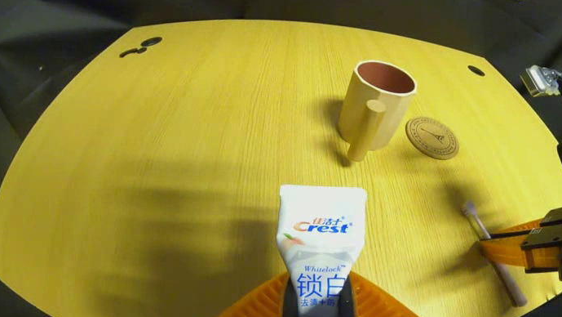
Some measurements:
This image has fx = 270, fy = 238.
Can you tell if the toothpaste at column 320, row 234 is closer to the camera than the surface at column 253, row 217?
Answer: yes
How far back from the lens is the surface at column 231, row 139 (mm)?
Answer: roughly 334 millimetres
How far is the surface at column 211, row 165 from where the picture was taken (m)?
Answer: roughly 0.308 metres
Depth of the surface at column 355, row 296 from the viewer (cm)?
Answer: roughly 10.3 centimetres
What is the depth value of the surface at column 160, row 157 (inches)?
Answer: roughly 12.3 inches
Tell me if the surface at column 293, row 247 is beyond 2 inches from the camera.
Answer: yes
